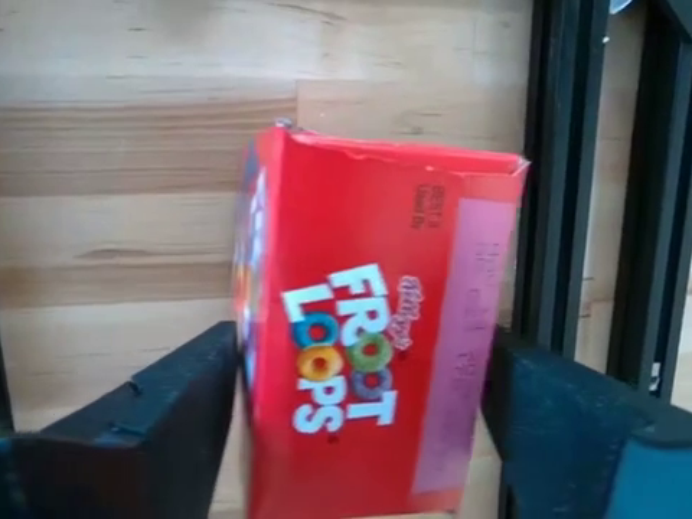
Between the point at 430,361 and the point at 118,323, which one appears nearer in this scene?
the point at 430,361

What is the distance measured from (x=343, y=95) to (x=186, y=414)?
0.486 feet

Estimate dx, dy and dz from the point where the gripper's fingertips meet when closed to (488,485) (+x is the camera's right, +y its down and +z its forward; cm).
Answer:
(6.6, 9.3, 12.6)

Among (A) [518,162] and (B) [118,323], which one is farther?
(B) [118,323]

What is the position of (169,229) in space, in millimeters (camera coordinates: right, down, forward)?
(-70, -12, 182)

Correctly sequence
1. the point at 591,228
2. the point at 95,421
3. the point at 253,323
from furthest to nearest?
the point at 591,228
the point at 253,323
the point at 95,421

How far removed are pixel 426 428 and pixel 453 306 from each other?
2.2 cm

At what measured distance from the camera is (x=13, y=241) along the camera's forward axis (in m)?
0.17

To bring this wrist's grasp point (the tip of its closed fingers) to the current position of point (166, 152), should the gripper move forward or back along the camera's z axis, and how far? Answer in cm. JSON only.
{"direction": "forward", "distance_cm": 6.7}

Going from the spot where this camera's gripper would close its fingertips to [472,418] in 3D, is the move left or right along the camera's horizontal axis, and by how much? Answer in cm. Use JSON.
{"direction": "right", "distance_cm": 1.9}

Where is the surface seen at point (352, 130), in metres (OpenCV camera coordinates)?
(0.002, -0.052, 0.190)

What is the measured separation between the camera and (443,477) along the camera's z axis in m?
0.09

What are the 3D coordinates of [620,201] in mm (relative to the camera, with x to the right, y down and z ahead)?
(125, -27, 220)

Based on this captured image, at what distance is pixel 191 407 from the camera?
73 millimetres

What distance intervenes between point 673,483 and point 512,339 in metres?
0.04

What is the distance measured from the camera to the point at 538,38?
7.70 inches

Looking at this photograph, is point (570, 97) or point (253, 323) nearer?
point (253, 323)

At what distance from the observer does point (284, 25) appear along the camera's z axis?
0.18 meters

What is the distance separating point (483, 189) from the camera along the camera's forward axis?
0.252 feet

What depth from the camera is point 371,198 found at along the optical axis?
7.2 cm

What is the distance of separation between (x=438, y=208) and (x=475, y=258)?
0.01 meters

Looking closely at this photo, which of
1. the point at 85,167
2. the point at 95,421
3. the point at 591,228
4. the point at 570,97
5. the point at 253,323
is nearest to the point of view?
the point at 95,421

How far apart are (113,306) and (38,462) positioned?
0.16 m

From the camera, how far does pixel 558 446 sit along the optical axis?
7.7cm

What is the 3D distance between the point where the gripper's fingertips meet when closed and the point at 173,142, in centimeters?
11.6

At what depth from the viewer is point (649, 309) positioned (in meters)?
0.21

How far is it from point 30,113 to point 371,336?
0.16m
